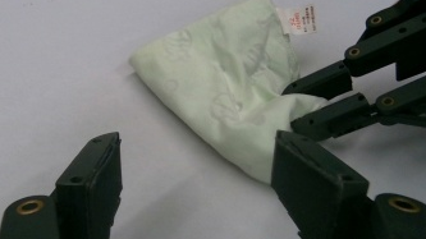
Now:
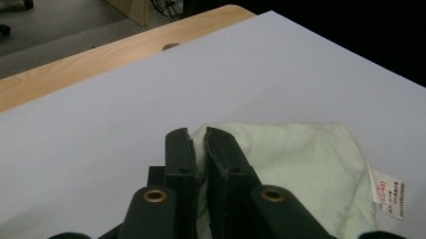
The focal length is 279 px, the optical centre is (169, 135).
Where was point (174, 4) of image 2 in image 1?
out of view
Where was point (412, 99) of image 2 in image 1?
out of view
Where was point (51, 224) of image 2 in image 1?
out of view
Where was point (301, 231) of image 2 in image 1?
on the gripper
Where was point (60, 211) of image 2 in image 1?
out of view
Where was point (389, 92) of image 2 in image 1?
out of view
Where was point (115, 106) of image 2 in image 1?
out of view
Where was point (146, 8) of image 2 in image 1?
out of view
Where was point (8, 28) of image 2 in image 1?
out of view
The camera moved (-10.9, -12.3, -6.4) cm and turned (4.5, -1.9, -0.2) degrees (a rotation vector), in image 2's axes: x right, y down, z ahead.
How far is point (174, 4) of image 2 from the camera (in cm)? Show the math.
Same point in image 1: out of view, so can't triangulate
Estimated depth ≈ 187.9 cm
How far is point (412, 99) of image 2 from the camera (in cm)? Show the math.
Same point in image 1: out of view, so can't triangulate
Estimated depth ≈ 42.3 cm
